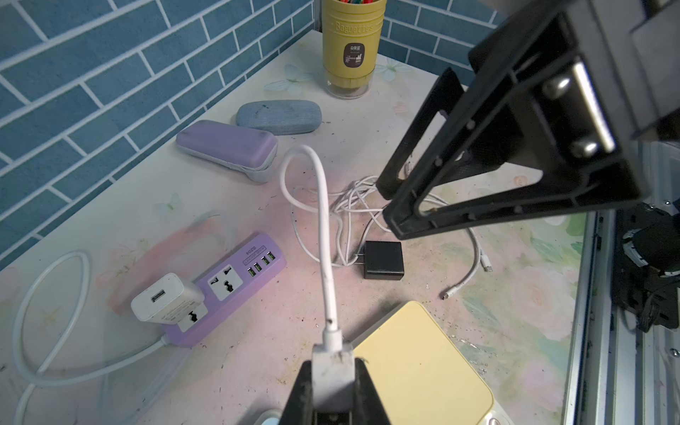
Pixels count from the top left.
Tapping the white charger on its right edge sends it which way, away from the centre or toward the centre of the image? Away from the centre.
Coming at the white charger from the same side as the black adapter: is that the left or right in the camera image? Right.
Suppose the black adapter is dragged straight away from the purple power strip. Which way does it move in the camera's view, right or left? Right.
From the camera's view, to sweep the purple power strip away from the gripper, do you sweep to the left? Yes.
